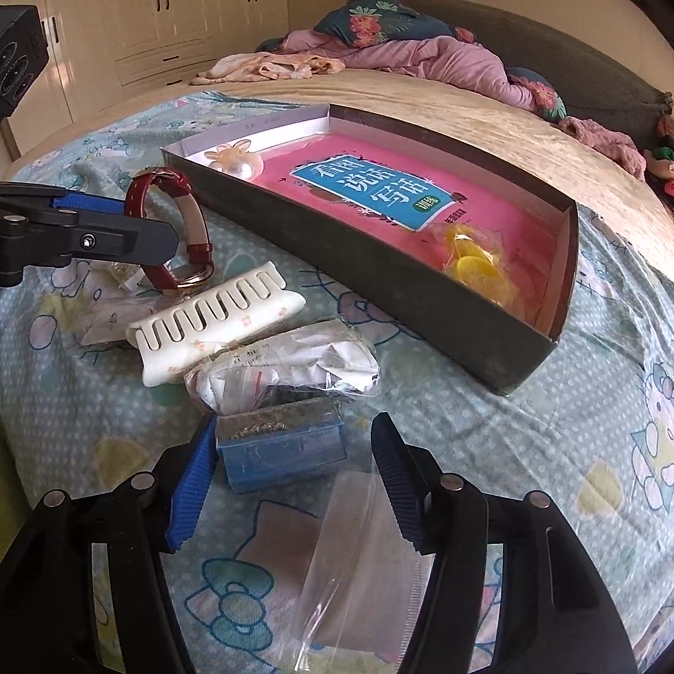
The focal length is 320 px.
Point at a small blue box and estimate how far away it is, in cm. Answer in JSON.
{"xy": [269, 448], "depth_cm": 9.9}
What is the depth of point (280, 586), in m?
0.089
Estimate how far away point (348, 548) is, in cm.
9.8
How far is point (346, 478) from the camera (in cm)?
11.4
